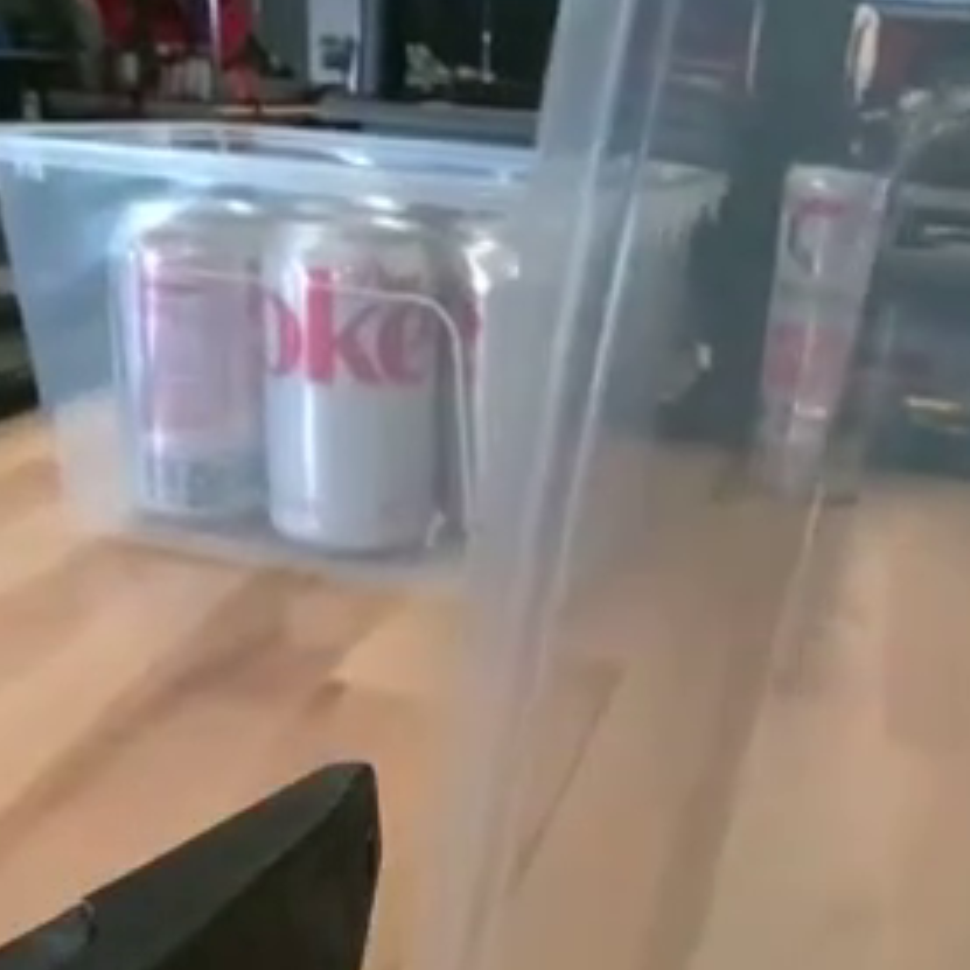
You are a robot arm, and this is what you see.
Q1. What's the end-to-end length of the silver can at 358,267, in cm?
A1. 12.2 cm

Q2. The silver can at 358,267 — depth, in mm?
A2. 365 mm

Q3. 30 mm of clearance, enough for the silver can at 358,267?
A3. no

